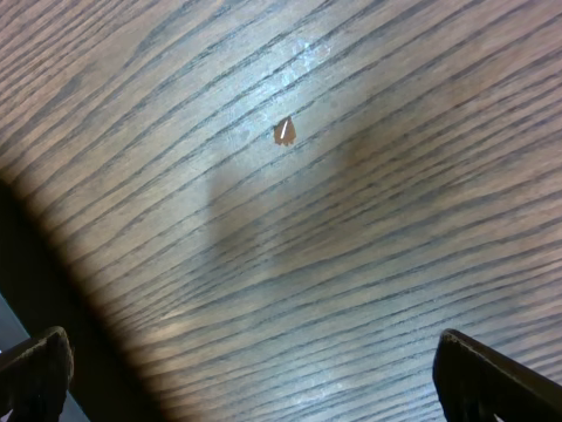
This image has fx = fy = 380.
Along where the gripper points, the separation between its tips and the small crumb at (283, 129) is 9 centimetres.
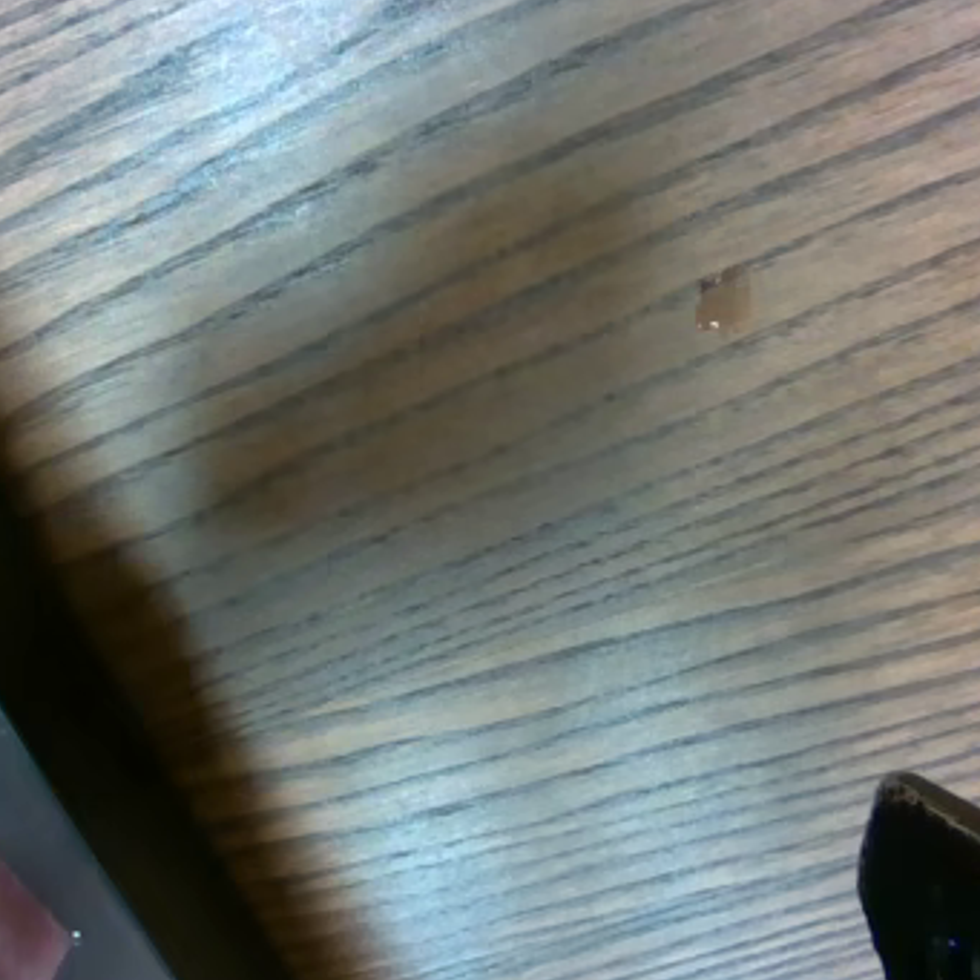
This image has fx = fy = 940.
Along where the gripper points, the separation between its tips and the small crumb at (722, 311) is 8 centimetres.
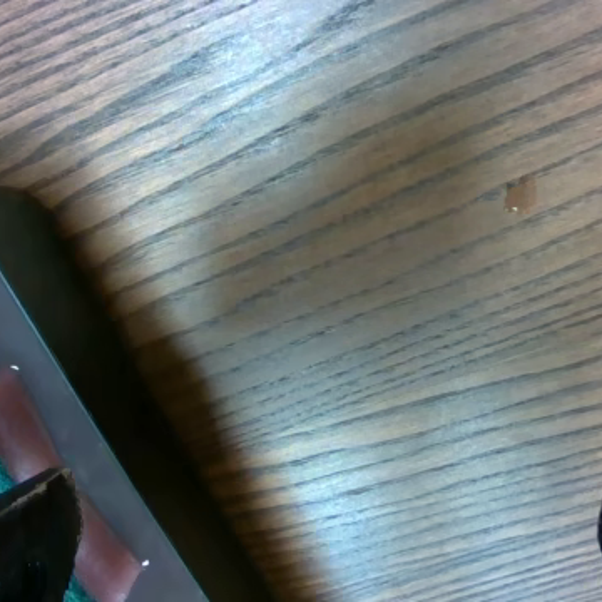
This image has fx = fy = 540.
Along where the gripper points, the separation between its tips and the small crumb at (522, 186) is 8 centimetres.
